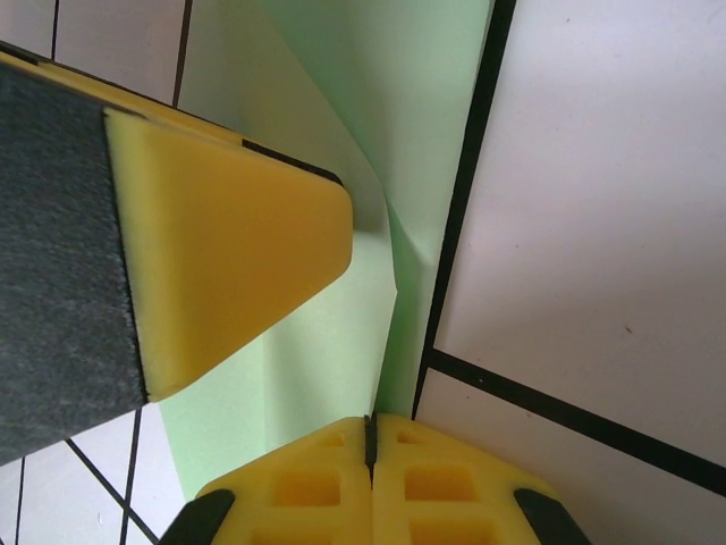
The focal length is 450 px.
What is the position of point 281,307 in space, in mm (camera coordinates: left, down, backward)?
(12, 5, -69)

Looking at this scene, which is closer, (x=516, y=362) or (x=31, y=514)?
(x=516, y=362)

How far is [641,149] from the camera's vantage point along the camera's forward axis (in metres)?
0.07

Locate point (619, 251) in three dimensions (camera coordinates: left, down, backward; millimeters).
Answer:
(-40, -4, -69)

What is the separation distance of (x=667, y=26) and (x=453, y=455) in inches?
2.85

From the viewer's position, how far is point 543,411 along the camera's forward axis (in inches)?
3.00

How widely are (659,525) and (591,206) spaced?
5.0cm

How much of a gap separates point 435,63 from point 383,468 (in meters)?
0.07

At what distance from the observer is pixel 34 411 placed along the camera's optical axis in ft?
0.18

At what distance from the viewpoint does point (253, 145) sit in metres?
0.10

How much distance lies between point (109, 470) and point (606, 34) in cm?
20.3

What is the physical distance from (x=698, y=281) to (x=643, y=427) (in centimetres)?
2.3

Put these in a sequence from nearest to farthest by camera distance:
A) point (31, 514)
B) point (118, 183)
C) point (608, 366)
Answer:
point (118, 183) < point (608, 366) < point (31, 514)

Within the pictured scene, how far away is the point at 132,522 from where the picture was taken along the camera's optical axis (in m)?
0.16

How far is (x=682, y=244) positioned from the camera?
6.4 cm

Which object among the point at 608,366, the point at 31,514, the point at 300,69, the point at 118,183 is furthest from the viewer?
the point at 31,514

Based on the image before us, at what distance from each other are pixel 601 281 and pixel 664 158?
0.02 meters

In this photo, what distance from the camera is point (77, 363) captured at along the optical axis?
5.4 centimetres

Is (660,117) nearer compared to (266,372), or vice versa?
(660,117)

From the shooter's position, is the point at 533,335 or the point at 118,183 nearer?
the point at 118,183

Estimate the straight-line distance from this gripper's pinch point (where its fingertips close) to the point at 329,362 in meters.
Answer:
0.02

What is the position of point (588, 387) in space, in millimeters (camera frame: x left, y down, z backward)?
(-37, 18, -72)

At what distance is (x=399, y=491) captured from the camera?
64 mm

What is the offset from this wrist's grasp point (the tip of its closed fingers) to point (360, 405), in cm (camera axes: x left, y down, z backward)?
(0.3, -0.6, -0.6)

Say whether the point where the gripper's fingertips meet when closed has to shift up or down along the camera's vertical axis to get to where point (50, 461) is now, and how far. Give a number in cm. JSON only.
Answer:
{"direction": "down", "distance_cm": 5.0}

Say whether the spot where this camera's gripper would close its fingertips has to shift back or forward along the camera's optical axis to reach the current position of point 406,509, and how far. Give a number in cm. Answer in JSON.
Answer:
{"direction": "back", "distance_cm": 3.4}

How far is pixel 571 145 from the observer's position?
72 mm
